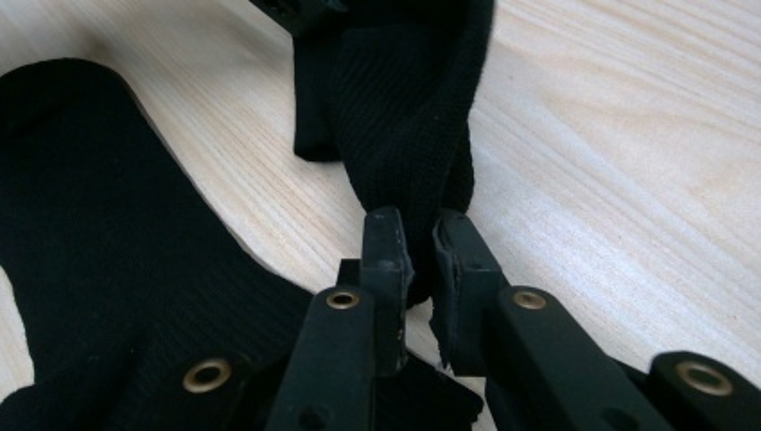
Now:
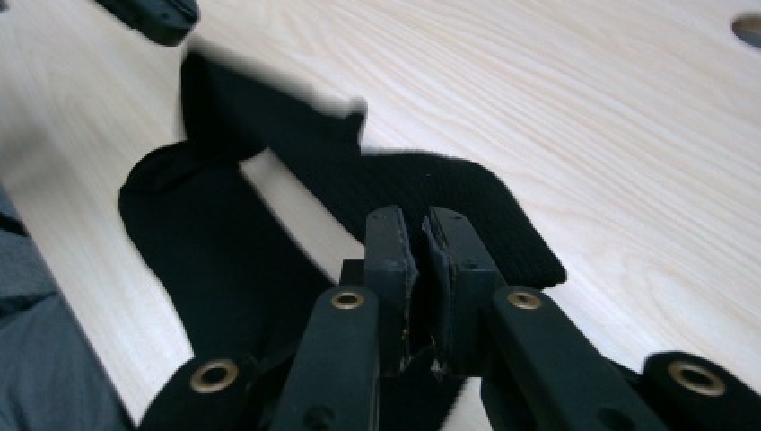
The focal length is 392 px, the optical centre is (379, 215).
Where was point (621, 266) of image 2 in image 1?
out of view
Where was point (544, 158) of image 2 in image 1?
[646, 21]
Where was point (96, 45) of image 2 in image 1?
out of view
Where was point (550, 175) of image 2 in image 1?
[657, 46]
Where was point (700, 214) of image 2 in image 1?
out of view
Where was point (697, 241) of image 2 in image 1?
out of view
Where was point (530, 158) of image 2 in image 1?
[620, 23]
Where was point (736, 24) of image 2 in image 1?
out of view
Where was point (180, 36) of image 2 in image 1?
moved
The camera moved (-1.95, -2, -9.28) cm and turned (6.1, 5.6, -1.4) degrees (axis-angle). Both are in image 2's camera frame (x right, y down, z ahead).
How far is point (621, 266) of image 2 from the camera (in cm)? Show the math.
Same point in image 1: out of view, so can't triangulate
Estimated depth ≈ 22.9 cm
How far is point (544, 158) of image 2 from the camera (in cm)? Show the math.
Same point in image 1: (646, 21)
Lens distortion: small
Corrected for the turn = (646, 21) rotated by (-6.1, -5.6, 1.4) degrees = (587, 85)
Shift in y = 85 - 158 = -73 px
Pixels from centre = 85 - 215 = -130 px
Depth = (focal length × move down - pixels from centre × move ahead) / shift = (392 × (-2) - (-130) × (-9.28)) / (-73) = (-784 - 1206.4) / (-73) = -1990.4 / (-73) = 27.3 cm
